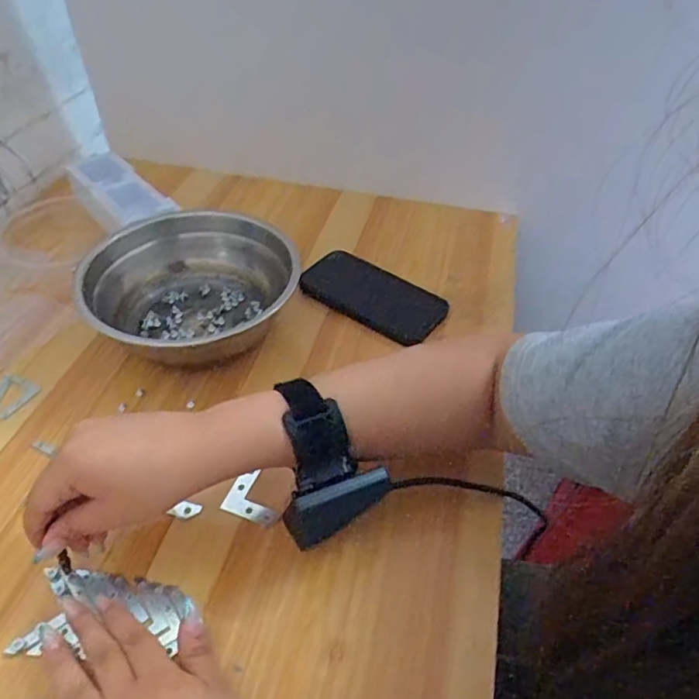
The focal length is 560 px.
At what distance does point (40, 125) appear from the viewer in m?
0.695

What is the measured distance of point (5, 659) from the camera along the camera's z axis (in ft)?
1.109

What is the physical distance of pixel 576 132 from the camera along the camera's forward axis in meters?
0.416

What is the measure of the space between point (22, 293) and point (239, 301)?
0.685ft

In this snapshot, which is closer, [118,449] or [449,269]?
[118,449]

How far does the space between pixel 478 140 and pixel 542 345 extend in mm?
179

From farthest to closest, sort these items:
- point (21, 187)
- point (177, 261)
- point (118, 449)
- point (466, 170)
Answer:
point (21, 187) > point (177, 261) > point (466, 170) > point (118, 449)

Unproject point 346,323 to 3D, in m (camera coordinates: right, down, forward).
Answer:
(-0.003, -0.026, 0.555)

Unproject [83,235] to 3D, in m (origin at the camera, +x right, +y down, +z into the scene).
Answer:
(-0.291, -0.125, 0.612)

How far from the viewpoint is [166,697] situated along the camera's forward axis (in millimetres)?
299

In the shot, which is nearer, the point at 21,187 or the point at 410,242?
the point at 410,242

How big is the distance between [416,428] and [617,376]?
13.8 centimetres

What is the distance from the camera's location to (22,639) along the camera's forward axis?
34.3cm

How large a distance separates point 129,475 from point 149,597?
100 mm

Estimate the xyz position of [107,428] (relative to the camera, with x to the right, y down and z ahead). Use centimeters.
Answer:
(-14.2, 4.6, 32.7)

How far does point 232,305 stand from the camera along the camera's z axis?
56.8cm

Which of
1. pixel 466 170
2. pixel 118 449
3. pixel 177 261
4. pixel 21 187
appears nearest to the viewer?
pixel 118 449

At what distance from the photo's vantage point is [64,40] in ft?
2.246

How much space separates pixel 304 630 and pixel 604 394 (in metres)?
0.230

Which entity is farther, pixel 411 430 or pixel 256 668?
pixel 411 430

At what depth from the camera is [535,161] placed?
46.4cm

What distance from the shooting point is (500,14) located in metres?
0.248

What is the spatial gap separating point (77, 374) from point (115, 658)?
23.6cm
